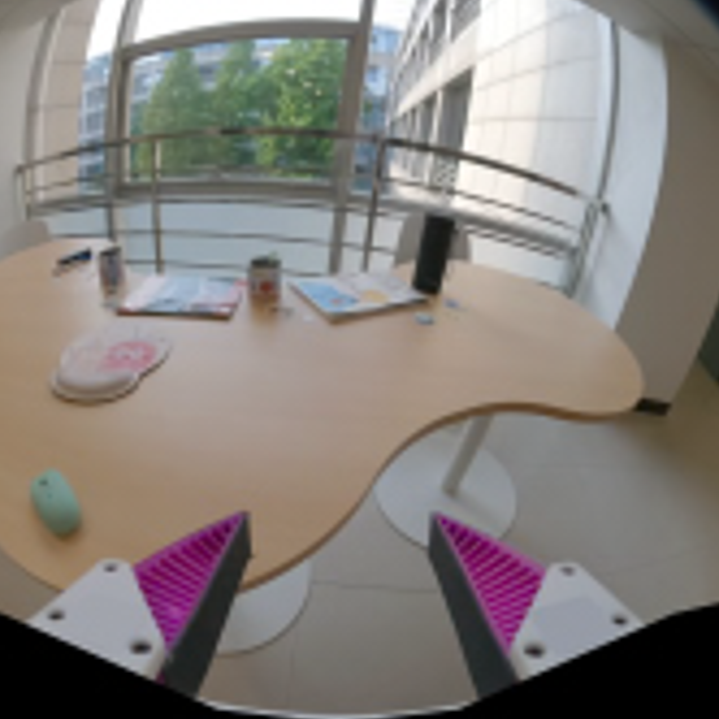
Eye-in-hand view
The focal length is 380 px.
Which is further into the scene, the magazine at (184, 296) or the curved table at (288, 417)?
magazine
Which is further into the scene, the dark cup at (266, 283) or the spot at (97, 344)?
dark cup at (266, 283)
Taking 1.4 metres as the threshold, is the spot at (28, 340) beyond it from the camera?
nope
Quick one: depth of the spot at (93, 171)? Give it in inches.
72.7
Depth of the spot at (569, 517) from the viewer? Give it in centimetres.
132.8
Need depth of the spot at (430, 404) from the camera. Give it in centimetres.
60.4
